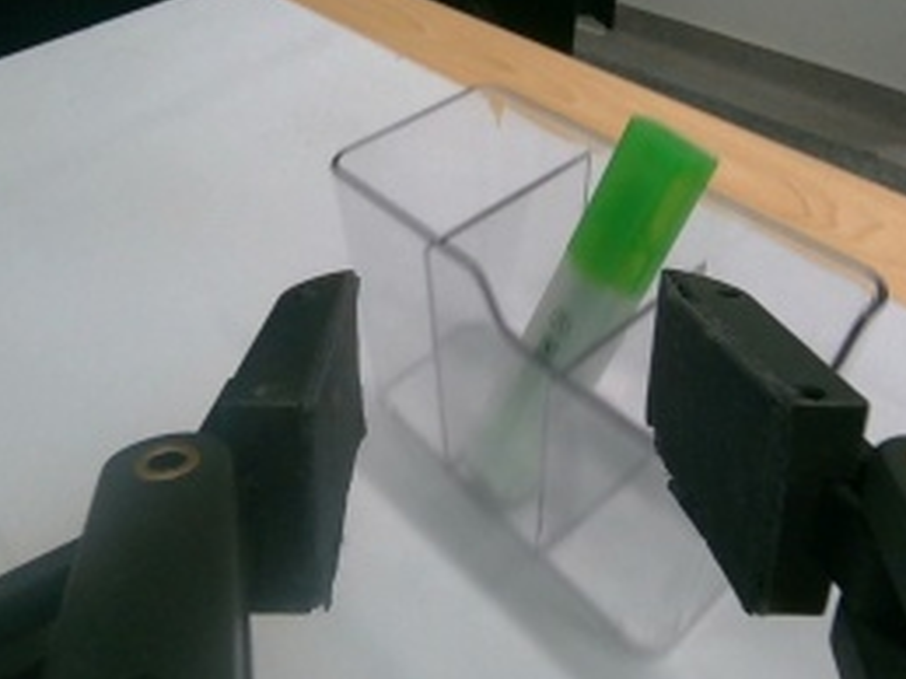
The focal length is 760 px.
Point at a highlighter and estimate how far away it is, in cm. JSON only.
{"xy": [659, 169], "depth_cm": 18.7}
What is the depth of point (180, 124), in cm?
42.8
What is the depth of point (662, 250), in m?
0.19
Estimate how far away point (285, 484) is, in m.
0.07
